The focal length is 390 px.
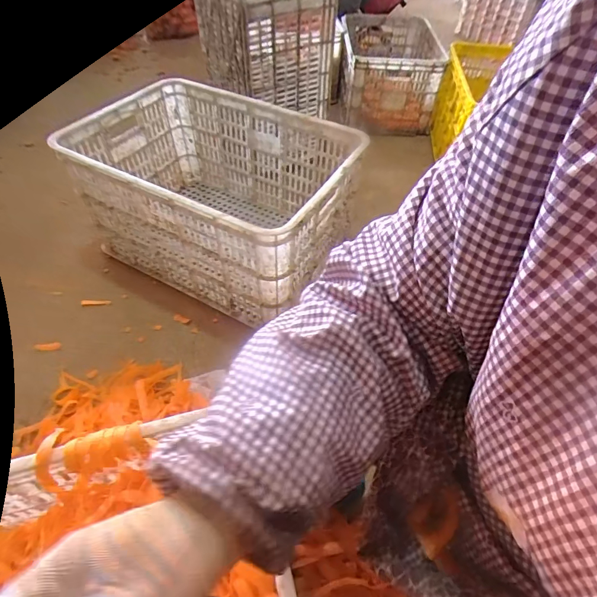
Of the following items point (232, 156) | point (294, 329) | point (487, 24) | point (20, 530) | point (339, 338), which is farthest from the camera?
point (487, 24)

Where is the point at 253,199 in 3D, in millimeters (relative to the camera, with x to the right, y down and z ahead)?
(-130, -282, 1117)

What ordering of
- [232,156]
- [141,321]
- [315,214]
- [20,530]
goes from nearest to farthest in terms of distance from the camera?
[20,530] < [315,214] < [141,321] < [232,156]

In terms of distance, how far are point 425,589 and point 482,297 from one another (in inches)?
9.18

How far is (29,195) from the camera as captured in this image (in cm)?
107.7

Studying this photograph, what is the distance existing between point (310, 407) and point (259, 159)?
907 millimetres

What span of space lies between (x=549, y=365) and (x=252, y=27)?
35.80 inches

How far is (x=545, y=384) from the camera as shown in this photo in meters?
0.187

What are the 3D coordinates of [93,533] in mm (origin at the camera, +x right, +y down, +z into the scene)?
(-101, 116, 193)

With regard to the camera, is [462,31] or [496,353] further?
[462,31]

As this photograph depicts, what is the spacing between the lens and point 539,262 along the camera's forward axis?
0.573 feet

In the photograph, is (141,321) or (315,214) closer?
(315,214)

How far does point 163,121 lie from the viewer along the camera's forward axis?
0.995m

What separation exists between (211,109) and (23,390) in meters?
0.747

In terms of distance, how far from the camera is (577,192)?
0.156 meters

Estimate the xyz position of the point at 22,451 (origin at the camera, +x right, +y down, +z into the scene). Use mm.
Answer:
(-501, 277, 708)

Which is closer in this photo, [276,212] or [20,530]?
[20,530]

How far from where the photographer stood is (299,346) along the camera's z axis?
269 mm

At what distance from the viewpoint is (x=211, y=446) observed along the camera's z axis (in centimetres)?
21.6

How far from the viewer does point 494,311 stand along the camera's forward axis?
230 millimetres

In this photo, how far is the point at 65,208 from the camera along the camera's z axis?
3.557 feet

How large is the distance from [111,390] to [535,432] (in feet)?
2.494

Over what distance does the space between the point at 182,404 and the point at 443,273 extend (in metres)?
0.633
